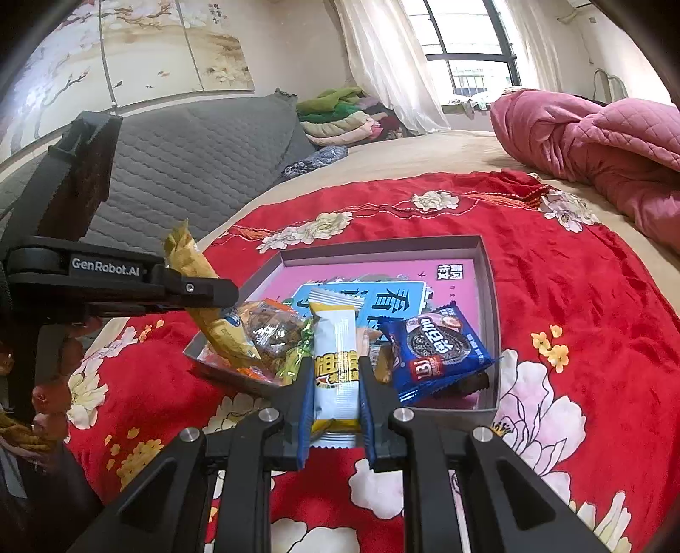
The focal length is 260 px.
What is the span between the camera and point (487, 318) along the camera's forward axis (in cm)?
19.6

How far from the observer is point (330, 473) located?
14.6 cm

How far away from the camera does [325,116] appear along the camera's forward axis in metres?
1.55

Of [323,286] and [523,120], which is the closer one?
[323,286]

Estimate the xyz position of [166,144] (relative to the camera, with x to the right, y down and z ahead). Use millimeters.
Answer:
(-608, -544, 660)

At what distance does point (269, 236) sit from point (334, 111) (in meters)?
1.53

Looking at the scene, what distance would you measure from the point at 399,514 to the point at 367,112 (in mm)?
2397

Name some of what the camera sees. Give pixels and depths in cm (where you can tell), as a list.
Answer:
- blue cookie pack (434, 353): 14.6 cm
- shallow box (489, 272): 21.6 cm
- red floral blanket (574, 298)

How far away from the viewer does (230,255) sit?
52.7 cm

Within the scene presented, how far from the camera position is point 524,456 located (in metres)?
0.11

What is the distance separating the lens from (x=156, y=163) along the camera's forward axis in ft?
2.06

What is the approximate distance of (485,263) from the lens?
0.24 meters

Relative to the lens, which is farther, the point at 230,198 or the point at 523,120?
the point at 230,198

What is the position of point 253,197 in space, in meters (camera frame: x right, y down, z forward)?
(-0.370, -0.442, 1.057)

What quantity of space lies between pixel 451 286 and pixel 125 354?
0.47 metres

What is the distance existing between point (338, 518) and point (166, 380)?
0.825 ft

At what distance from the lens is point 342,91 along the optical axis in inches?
59.80

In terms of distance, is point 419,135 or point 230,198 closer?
point 230,198
